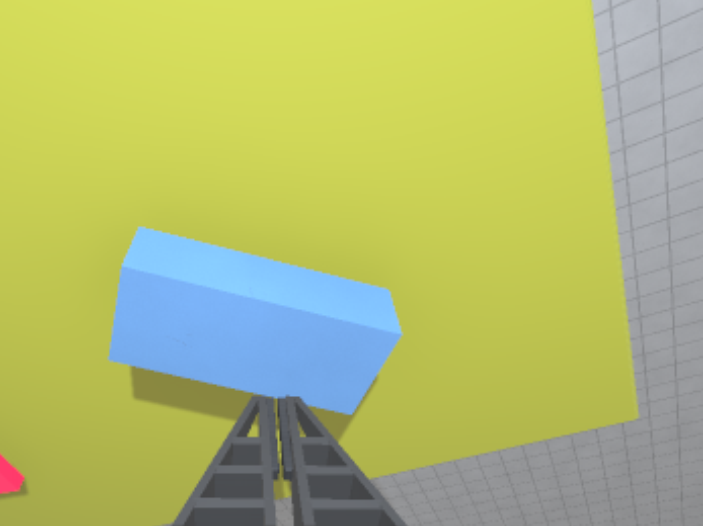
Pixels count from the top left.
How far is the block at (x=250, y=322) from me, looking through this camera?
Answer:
Roughly 5.4 inches from the viewpoint.
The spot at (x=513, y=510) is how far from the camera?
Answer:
About 65.3 inches from the camera.
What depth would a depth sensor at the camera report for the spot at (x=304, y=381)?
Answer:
Its depth is about 6.0 inches.
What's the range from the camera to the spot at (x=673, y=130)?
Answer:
Somewhere near 39.1 inches.
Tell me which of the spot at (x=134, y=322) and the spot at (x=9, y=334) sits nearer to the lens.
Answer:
The spot at (x=134, y=322), it seems.
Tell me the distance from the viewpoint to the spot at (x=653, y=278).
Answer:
I'd estimate 46.3 inches.
